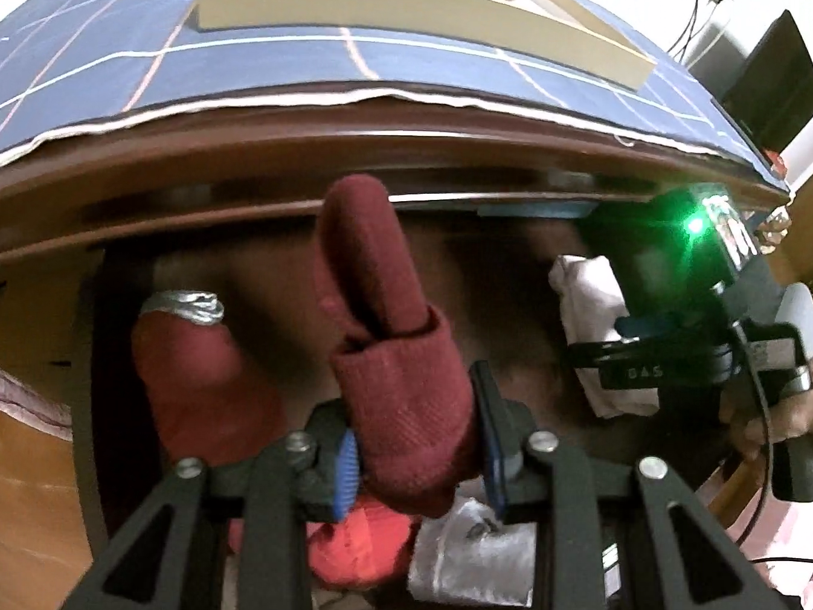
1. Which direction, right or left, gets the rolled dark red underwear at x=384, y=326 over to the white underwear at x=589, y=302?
right
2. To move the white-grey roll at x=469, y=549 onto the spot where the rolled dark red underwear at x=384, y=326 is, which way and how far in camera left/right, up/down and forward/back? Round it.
3cm to the left, 9cm up, 3cm back
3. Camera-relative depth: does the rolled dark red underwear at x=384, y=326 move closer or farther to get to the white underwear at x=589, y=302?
farther
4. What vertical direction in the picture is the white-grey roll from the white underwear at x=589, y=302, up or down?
down
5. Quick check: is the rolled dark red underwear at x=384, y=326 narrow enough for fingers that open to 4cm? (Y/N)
Y
